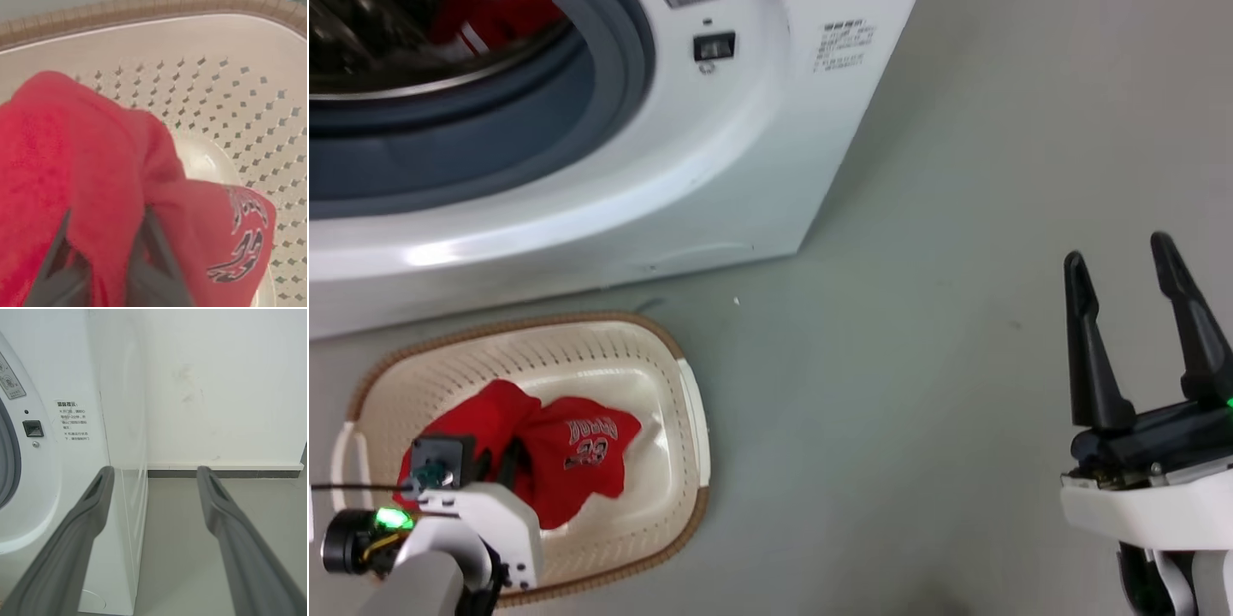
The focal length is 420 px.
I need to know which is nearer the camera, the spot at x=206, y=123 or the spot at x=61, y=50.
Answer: It looks like the spot at x=61, y=50 is nearer.
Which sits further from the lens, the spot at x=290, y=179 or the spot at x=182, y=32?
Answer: Farther: the spot at x=290, y=179
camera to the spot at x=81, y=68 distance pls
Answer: About 0.245 m from the camera.
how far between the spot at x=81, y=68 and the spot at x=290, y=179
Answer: About 0.151 m apart.
